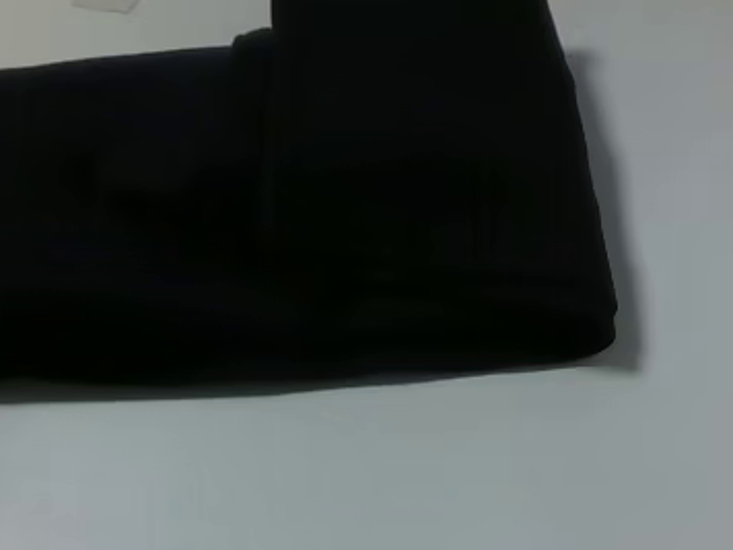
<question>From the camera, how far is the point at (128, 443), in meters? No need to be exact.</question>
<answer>0.45</answer>
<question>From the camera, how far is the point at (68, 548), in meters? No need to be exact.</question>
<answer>0.42</answer>
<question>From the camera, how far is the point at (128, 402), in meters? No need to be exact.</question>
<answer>0.46</answer>
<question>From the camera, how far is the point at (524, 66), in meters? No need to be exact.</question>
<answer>0.51</answer>
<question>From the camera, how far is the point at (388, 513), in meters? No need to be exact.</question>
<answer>0.43</answer>
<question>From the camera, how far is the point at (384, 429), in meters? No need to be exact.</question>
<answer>0.45</answer>
